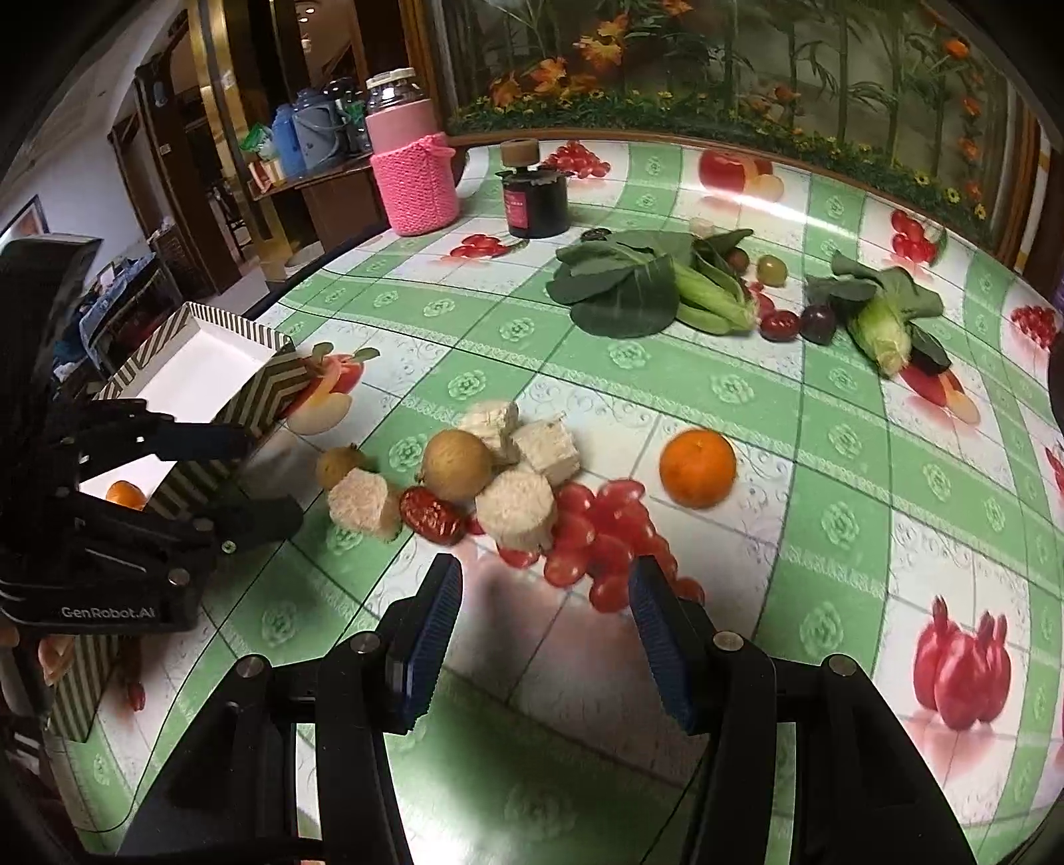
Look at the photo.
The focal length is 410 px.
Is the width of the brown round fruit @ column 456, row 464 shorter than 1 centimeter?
No.
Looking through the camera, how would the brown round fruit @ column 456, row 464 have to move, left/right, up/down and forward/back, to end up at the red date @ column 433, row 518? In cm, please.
1.1 left; 2.0 down; 1.1 forward
